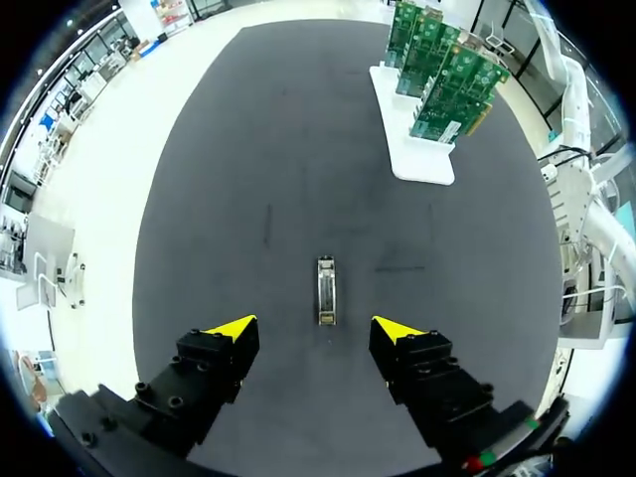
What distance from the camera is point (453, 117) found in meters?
0.14

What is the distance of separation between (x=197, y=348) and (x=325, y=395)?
152 mm

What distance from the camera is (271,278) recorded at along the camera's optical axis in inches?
7.31

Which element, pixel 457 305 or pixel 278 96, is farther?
pixel 278 96

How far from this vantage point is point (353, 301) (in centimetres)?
18.1

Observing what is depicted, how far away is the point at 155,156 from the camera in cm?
22.5

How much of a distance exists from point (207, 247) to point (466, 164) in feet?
1.08

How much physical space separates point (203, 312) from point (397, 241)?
0.669ft

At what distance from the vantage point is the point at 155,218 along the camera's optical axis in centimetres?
20.1

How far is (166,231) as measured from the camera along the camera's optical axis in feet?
0.65

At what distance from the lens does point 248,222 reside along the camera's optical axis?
198 mm

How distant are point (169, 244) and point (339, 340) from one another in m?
0.21

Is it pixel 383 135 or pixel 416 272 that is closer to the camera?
pixel 416 272

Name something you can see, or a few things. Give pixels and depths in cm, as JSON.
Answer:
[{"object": "module", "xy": [326, 291], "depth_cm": 17.9}, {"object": "stand", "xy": [421, 165], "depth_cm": 20.7}]

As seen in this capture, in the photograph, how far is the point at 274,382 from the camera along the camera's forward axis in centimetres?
16.2

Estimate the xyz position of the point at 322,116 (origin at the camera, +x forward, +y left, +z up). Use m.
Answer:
(0.229, -0.003, 0.157)

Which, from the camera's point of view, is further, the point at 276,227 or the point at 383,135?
the point at 383,135

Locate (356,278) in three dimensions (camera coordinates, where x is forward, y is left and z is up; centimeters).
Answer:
(18.5, -3.3, -3.3)
